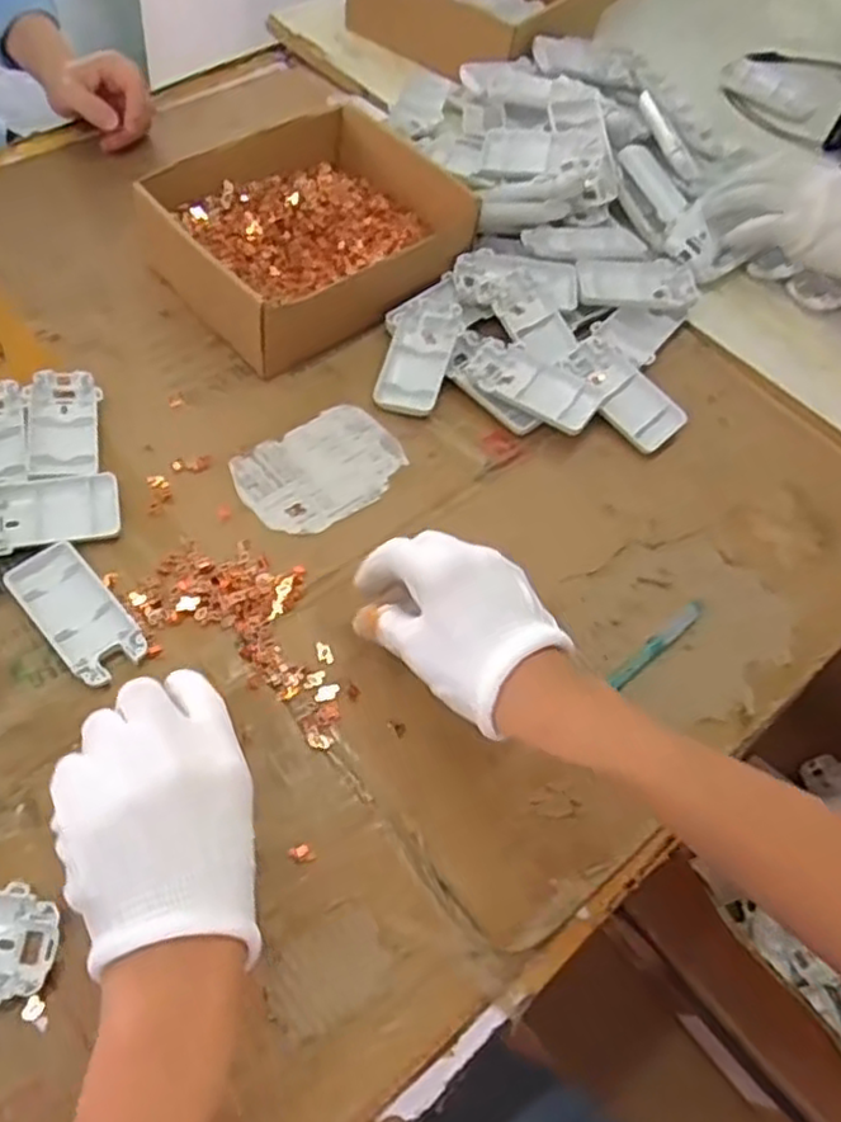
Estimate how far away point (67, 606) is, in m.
0.489
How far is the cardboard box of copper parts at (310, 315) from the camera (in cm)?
66.3
